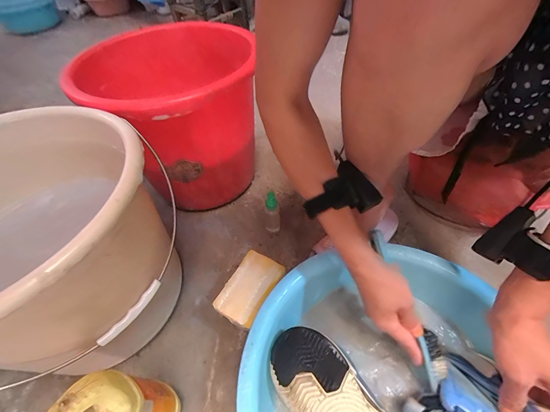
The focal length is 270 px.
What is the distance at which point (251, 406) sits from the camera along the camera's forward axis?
294 millimetres

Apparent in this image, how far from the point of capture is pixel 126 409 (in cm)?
25.4

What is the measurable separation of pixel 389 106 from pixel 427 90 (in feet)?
0.104

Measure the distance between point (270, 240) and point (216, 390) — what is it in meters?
0.276

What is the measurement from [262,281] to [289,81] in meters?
0.280

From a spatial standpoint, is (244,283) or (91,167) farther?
(91,167)

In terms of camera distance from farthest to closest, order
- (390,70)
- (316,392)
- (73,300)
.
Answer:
(316,392), (73,300), (390,70)

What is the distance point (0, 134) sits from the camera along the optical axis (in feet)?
1.161

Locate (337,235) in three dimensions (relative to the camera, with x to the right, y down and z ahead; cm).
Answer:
(7.2, 3.4, 30.8)

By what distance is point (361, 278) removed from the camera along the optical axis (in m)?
0.310

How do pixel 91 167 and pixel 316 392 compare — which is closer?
pixel 316 392

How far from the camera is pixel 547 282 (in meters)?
0.254

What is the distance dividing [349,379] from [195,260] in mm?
351

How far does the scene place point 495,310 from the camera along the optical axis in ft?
0.948

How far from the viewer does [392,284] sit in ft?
0.991

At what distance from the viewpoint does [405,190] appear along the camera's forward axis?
2.035 feet

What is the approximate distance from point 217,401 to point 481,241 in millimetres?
427

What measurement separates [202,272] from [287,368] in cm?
26.2

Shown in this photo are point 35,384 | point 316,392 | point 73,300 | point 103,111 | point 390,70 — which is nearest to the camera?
point 390,70

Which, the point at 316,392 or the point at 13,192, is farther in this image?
the point at 13,192

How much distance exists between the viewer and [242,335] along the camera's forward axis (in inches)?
18.02

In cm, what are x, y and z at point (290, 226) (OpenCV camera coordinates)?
(3.5, 4.5, 59.4)

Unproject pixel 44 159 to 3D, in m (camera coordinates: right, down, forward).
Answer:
(-0.354, -0.071, 0.407)
